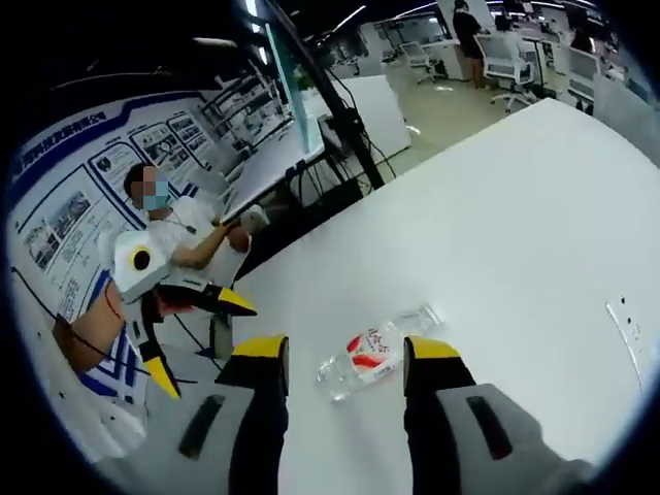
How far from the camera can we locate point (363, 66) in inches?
83.26

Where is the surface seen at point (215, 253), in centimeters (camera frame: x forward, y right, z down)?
(85.3, -56.1, 5.8)

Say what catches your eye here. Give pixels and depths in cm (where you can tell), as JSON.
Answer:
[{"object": "thin white strip", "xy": [624, 336]}, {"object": "seated person", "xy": [165, 232], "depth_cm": 73.5}, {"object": "bottle", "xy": [376, 353], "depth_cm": 19.9}]

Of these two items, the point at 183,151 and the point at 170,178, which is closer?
the point at 170,178

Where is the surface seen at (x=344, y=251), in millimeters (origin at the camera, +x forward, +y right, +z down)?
(389, 6, 20)

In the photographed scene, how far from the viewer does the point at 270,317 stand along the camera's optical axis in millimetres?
370

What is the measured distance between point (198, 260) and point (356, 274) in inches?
30.39

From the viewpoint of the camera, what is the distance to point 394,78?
3.746 meters

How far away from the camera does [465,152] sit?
39.8 centimetres

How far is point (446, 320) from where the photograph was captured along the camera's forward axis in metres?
0.233

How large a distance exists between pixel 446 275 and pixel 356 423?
227 mm

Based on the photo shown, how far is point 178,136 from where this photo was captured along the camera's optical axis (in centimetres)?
212.0

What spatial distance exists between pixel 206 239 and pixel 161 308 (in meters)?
0.751

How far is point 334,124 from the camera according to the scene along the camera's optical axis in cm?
45.4

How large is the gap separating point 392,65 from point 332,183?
395.5 centimetres

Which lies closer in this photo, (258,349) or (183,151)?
(258,349)

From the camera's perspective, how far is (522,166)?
30.0cm

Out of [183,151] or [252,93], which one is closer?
[183,151]
